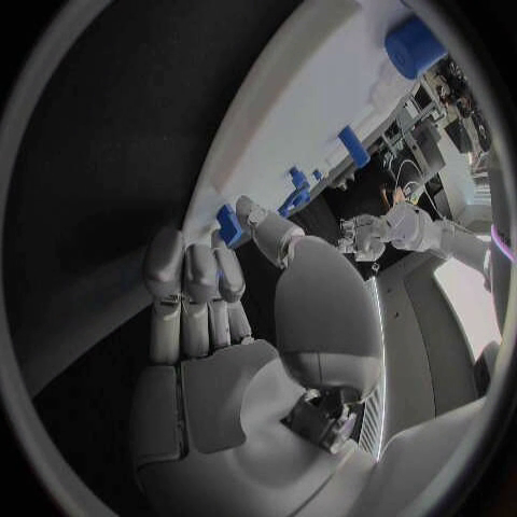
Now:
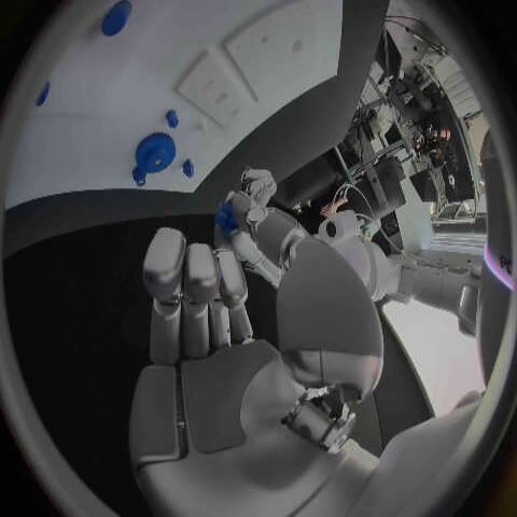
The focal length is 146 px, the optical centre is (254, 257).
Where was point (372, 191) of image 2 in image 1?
[414, 158]
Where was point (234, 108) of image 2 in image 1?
[343, 156]
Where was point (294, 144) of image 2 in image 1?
hidden
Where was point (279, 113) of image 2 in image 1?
hidden
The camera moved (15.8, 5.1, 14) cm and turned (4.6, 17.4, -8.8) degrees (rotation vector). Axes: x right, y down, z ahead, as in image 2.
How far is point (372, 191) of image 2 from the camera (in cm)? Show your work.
In image 1: (414, 158)
Lens distortion: too large to triangulate
Depth ≈ 95.6 cm
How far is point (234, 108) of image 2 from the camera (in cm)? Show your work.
In image 1: (343, 156)
Lens distortion: too large to triangulate
Depth ≈ 17.2 cm
